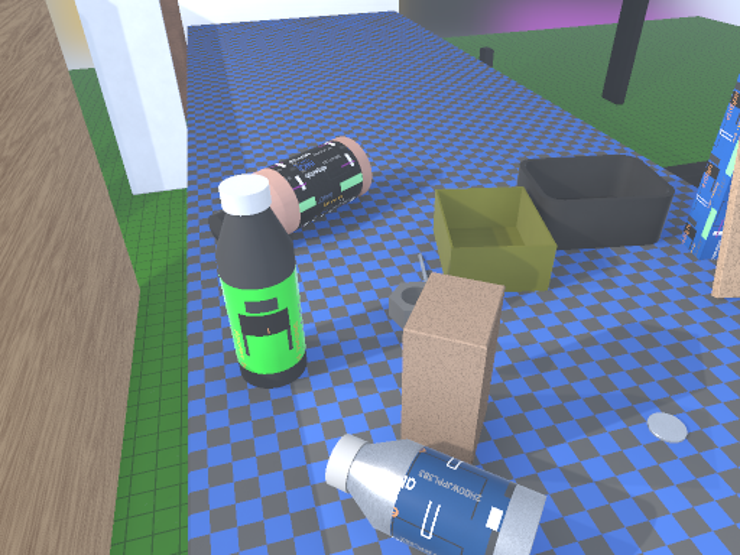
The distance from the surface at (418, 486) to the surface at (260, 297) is 151 mm.
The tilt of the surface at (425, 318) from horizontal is 0°.
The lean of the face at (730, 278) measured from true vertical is 17°.
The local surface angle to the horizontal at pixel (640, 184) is 90°.
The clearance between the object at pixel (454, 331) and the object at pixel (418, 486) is 10 mm.
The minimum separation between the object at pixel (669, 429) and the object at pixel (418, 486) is 114 mm.
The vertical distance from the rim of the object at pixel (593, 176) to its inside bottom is 47 mm.
